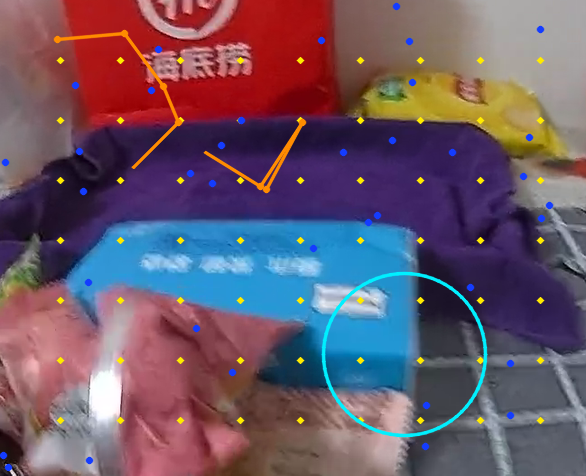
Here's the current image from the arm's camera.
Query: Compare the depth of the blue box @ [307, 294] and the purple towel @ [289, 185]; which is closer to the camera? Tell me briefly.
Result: Closer: the blue box
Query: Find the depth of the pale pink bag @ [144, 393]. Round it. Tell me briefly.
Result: Depth: 14 centimeters.
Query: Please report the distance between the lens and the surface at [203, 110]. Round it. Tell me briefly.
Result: About 48 centimeters from the camera.
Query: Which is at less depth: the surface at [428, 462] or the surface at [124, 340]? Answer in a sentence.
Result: The closer one is the surface at [124, 340].
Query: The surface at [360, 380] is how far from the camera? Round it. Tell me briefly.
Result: About 20 centimeters from the camera.
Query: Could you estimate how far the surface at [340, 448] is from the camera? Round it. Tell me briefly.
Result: Depth: 19 centimeters.
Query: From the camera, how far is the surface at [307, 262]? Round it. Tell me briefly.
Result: About 23 centimeters.
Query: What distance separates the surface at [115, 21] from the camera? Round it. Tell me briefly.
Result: Close to 44 centimeters.
